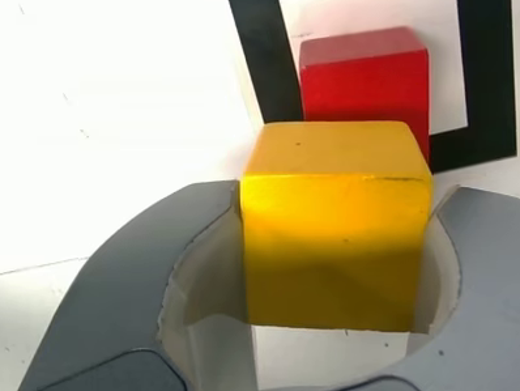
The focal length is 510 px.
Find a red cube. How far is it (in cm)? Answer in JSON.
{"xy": [366, 84], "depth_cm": 16.3}
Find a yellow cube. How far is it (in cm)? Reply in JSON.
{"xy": [337, 222], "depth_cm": 10.4}
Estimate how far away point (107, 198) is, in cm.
23.9
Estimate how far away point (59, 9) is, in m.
0.197
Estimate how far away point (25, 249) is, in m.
0.260
